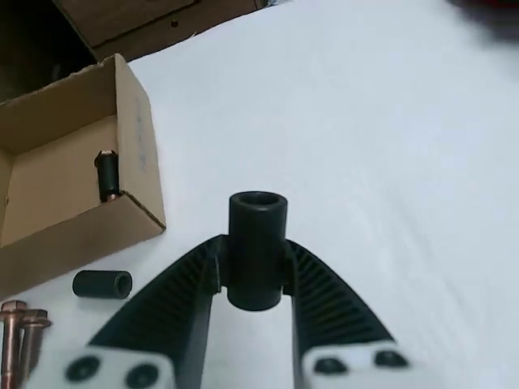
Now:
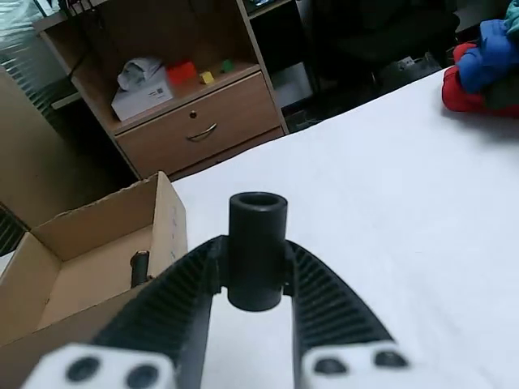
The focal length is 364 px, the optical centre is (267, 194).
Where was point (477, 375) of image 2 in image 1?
[446, 291]
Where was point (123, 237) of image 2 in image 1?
[80, 129]
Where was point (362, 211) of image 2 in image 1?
[347, 116]
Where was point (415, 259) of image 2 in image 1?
[399, 174]
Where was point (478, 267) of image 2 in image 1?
[459, 185]
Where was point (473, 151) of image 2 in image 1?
[471, 51]
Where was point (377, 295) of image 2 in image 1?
[358, 210]
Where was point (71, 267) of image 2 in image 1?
[26, 162]
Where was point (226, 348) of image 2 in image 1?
hidden
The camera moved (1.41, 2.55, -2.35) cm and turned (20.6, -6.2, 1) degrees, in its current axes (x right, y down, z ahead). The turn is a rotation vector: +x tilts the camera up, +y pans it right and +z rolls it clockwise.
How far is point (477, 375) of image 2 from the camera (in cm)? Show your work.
Same point in image 1: (446, 291)
Lens distortion: small
Without the rotation = (446, 291) rotated by (-20.6, 6.2, -1) degrees = (543, 463)
Disparity in y = 463 - 375 = 88 px
Pixels from centre = 463 - 194 = 269 px
Depth = (focal length * move down - pixels from centre * move ahead) / disparity = (364 * 2.55 - 269 * (-2.35)) / 88 = (928.2 - (-632.15)) / 88 = 1560.35 / 88 = 17.7 cm
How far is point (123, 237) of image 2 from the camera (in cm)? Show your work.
Same point in image 1: (80, 129)
Lens distortion: small
Without the rotation = (80, 129) rotated by (-20.6, 6.2, -1) degrees = (127, 264)
Disparity in y = 264 - 237 = 27 px
Pixels from centre = 264 - 194 = 70 px
Depth = (focal length * move down - pixels from centre * move ahead) / disparity = (364 * 2.55 - 70 * (-2.35)) / 27 = (928.2 - (-164.5)) / 27 = 1092.7 / 27 = 40.5 cm
